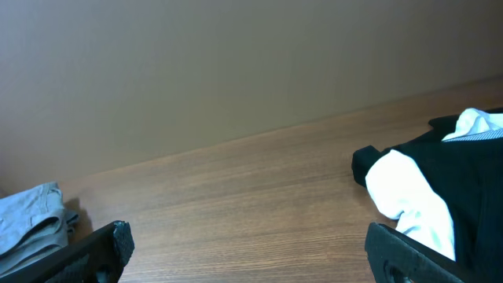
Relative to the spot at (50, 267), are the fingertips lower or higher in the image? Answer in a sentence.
The fingertips are higher in the image.

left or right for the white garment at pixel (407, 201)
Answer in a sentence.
The white garment at pixel (407, 201) is positioned to the gripper's right.

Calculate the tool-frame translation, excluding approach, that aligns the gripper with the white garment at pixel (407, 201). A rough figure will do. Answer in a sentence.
The in-plane displacement from the gripper axis to the white garment at pixel (407, 201) amounts to 18 cm right and 11 cm down.

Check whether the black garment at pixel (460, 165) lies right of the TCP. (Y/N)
Y

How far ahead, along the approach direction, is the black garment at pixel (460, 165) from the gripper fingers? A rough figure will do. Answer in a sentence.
In the gripper's forward direction, the gap from the tips to the black garment at pixel (460, 165) measures 21 cm.

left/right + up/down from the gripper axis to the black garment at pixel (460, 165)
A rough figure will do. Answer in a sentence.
Aligning the claw with the black garment at pixel (460, 165) in the gripper's own frame takes 27 cm right and 9 cm down.

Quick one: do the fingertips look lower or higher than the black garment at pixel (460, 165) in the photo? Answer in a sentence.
In the photo, the fingertips appear lower than the black garment at pixel (460, 165).

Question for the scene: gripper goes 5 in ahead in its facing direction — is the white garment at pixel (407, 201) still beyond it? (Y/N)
Y

